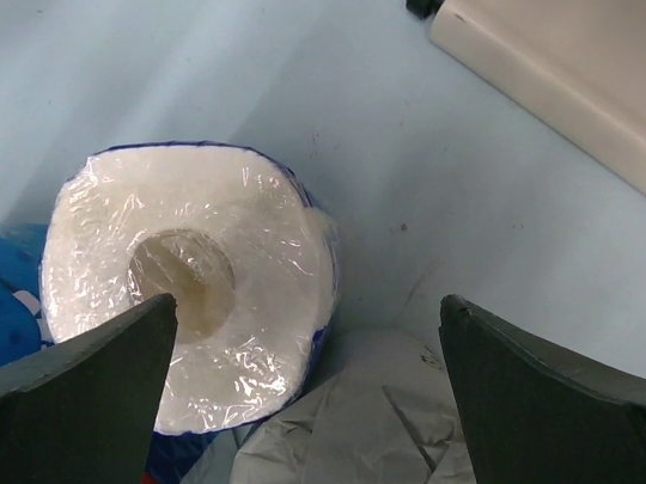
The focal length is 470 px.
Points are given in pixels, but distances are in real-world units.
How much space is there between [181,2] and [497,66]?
18.1cm

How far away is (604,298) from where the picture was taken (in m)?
0.247

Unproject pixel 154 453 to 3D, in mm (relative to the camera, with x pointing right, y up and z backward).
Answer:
(-71, -90, -194)

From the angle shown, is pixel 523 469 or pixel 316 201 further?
pixel 316 201

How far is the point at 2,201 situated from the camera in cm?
28.8

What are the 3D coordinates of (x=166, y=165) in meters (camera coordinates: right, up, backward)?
(-0.053, 0.026, -0.158)

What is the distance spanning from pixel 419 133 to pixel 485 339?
0.168 metres

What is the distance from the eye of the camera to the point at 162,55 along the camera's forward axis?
0.898 ft

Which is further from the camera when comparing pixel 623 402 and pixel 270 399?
pixel 270 399

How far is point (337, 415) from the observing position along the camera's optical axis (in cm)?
15.1

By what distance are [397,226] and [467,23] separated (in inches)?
4.17

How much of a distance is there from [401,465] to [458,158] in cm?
16.6

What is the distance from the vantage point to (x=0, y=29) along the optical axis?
286 millimetres

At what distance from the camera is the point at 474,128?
0.253 meters

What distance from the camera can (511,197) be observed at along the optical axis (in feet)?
0.826

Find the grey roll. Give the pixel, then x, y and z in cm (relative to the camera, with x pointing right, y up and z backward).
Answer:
(339,463), at (0.5, -7.1, -14.8)

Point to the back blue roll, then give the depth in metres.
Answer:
[190,289], 0.160 metres

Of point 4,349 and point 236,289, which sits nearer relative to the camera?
point 236,289

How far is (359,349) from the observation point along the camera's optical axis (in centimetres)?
19.7
